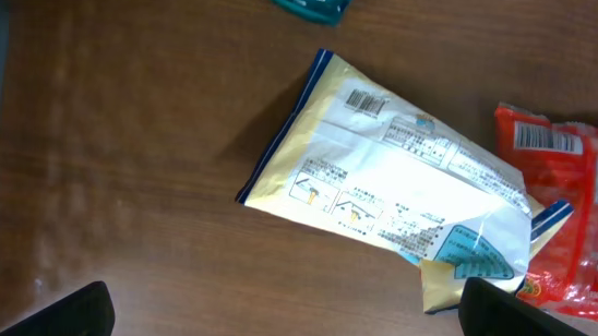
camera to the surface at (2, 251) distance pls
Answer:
Close to 29.9 cm.
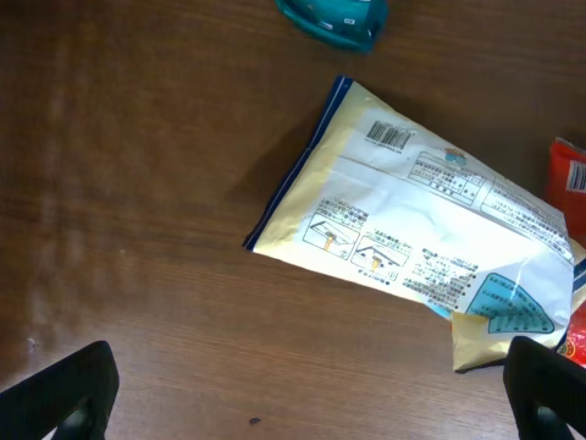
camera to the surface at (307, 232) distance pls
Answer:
Close to 24.5 cm.
